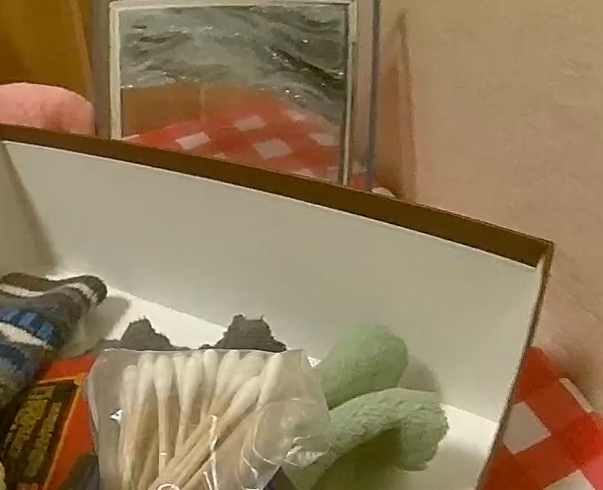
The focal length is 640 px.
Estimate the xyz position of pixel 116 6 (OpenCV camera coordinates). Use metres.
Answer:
(-0.134, -0.187, 0.463)

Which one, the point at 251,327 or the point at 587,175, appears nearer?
the point at 251,327

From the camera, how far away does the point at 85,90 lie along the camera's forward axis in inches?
22.72

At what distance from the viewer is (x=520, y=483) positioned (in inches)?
11.85

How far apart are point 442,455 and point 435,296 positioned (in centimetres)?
8.0

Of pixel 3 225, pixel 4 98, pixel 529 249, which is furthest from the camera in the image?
pixel 4 98

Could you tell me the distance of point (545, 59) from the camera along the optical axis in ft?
1.073

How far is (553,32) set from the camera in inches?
12.33

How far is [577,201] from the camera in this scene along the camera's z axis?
0.332 metres

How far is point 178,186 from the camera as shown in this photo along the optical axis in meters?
0.341

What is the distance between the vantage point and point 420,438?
25.0 centimetres

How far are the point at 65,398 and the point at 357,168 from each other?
0.255 metres

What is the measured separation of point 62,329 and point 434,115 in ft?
0.947

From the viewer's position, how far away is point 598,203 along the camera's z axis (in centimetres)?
31.6

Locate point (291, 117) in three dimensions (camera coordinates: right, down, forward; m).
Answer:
(-0.005, -0.091, 0.460)

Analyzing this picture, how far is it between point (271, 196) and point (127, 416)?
0.190 meters

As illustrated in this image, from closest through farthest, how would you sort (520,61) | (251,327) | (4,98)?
(251,327) < (520,61) < (4,98)

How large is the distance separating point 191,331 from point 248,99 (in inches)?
6.96

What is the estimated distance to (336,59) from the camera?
440mm

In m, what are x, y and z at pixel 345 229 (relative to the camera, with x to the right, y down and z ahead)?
(0.021, -0.007, 0.303)

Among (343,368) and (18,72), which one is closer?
(343,368)

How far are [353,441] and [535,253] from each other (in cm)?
11.0
